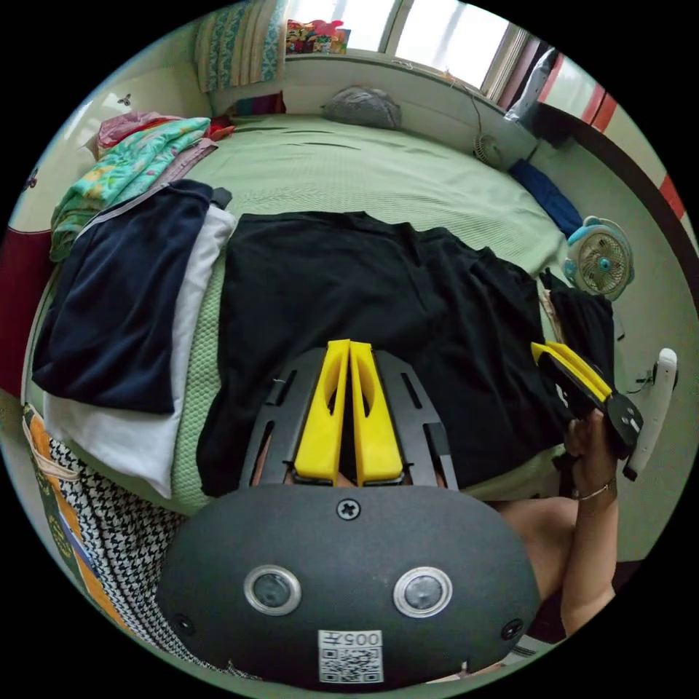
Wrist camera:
Query: Of the surface at (337, 178) and the surface at (245, 337), which sits deeper in the scene?
Result: The surface at (337, 178).
Query: Depth reading at the surface at (204, 495)?
Result: 167 mm.
Query: what depth is the surface at (218, 423) at
Result: 177 mm.
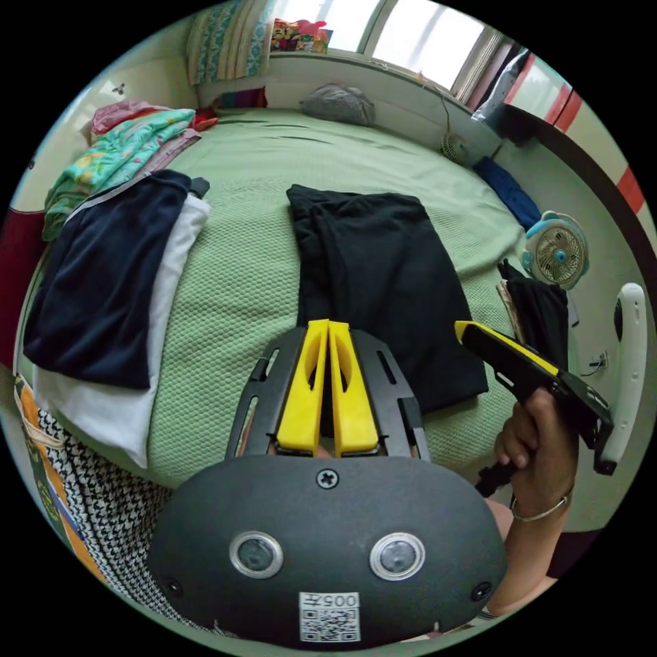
Query: Of the surface at (198, 397) and the surface at (233, 203), which sits deeper in the scene?
Result: The surface at (233, 203).
Query: Depth reading at the surface at (290, 172)?
Result: 338 mm.
Query: what depth is the surface at (163, 376) at
Result: 183 mm.
